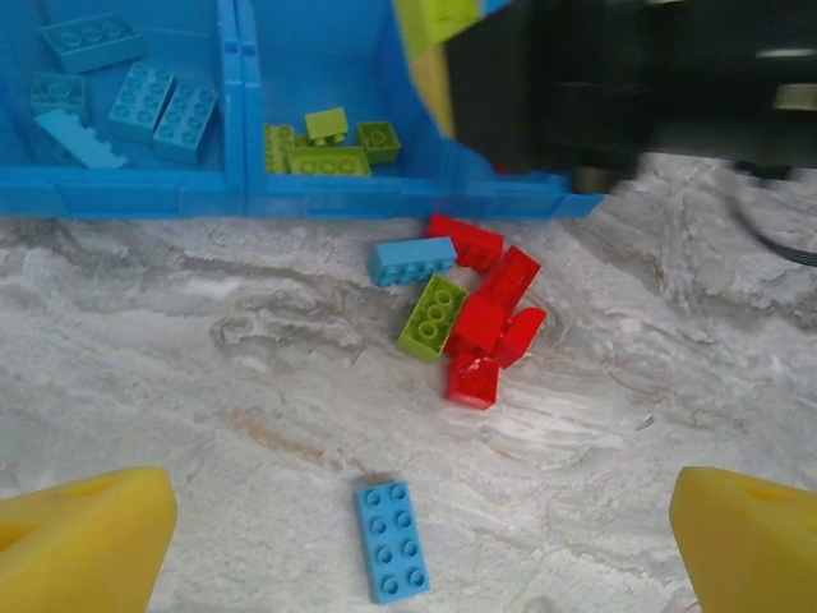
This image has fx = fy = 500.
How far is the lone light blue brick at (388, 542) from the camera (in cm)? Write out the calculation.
True size ≈ 3.4 cm
Edges: (363, 547), (418, 537)
Size in the image = √((418 - 363)² + (547 - 537)²) = 56 px
Distance = focal length × true size / size in the image = 500 × 3.4 / 56 = 30.4 cm
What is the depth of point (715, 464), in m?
0.42
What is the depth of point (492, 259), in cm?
41.5
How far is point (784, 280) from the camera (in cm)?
56.4
